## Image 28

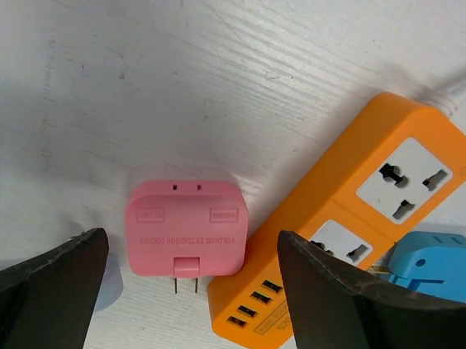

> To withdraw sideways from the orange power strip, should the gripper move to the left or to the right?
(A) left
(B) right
A
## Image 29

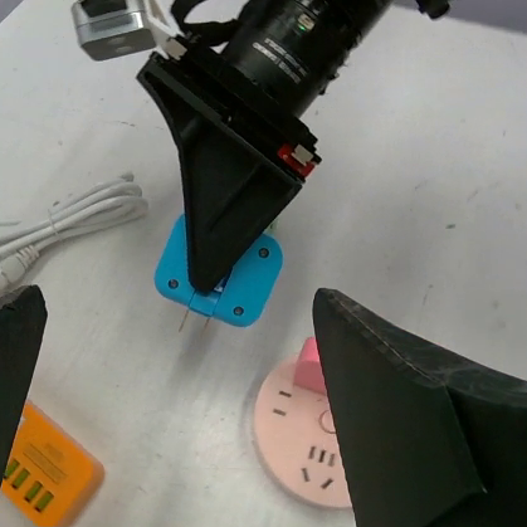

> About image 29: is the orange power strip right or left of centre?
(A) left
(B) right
A
